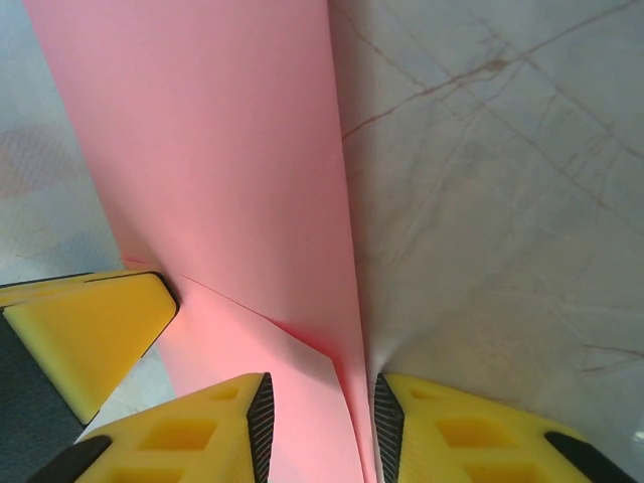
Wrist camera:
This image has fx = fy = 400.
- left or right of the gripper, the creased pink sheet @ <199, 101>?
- Left.
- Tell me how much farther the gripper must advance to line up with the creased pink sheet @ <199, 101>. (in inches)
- Approx. 0.7in.
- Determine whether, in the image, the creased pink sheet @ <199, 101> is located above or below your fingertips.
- Above.
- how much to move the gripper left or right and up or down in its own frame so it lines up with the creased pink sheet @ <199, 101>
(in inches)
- Left 1.0in; up 2.5in.
